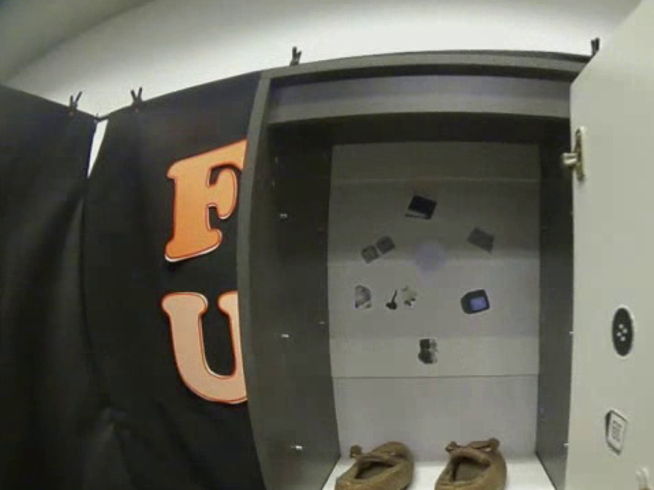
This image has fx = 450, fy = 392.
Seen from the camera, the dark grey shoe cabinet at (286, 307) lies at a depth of 532mm.
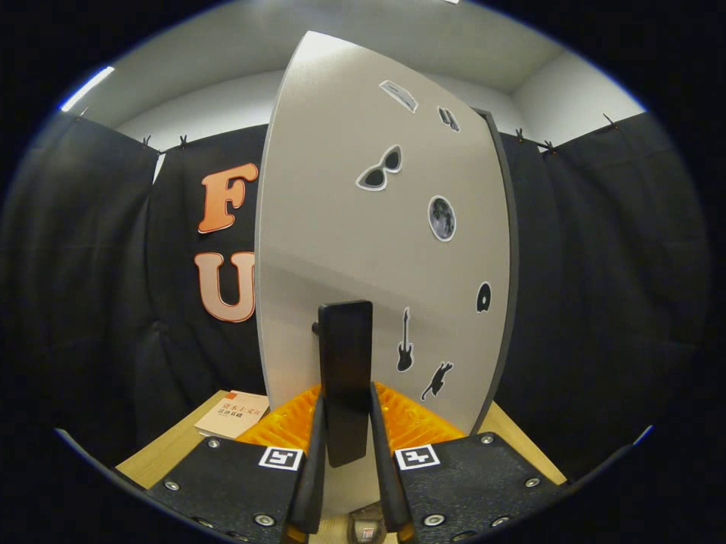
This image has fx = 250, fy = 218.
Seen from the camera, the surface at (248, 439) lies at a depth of 73mm.
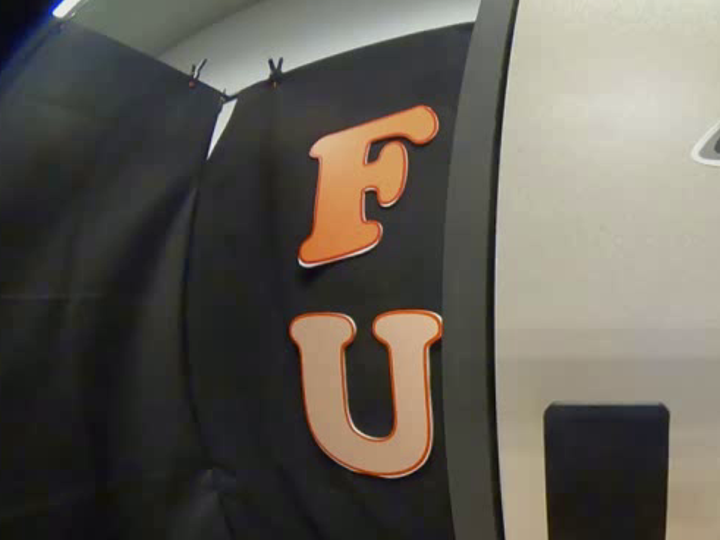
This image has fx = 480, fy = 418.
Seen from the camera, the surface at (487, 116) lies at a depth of 186mm.
